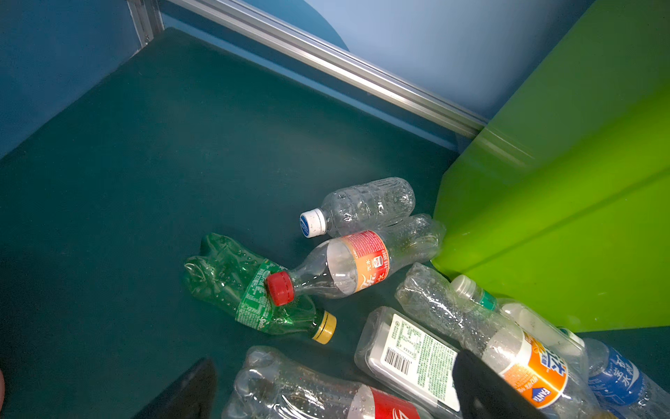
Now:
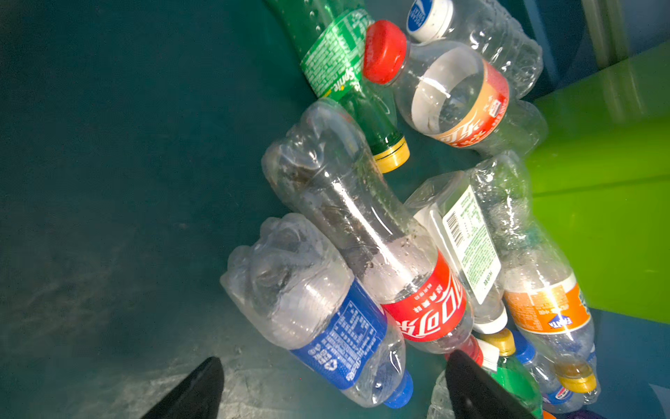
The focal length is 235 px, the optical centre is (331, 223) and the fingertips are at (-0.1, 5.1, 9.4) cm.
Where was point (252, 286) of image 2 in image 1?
out of view
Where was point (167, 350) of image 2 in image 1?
out of view
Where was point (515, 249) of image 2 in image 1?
[469, 336]
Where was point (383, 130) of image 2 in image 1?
[308, 318]
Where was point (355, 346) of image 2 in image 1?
out of view
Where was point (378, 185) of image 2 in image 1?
[311, 382]
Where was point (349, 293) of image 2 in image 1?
out of view
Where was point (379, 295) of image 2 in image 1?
out of view
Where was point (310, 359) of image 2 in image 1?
out of view
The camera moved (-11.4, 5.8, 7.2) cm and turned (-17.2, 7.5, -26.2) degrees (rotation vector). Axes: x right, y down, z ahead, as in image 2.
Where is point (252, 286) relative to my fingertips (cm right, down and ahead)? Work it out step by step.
In image 1: out of view, so can't triangulate
Estimated depth: about 10.5 cm
Right of the camera: about -3.5 cm
Down from the camera: about 2.6 cm
Offset = (right, down, depth) - fingertips = (-3.5, 2.6, 10.5) - (-0.1, 5.1, 9.4) = (-3.4, -2.5, 1.1) cm
If I closed now, would that point be between the fingertips? no
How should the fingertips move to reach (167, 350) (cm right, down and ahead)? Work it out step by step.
In image 1: out of view, so can't triangulate
Estimated depth: about 12.8 cm
Right of the camera: about -8.9 cm
Down from the camera: about 6.4 cm
Offset = (right, down, depth) - fingertips = (-8.9, 6.4, 12.8) - (-0.1, 5.1, 9.4) = (-8.8, 1.3, 3.4) cm
If I closed now, would that point be between the fingertips? no
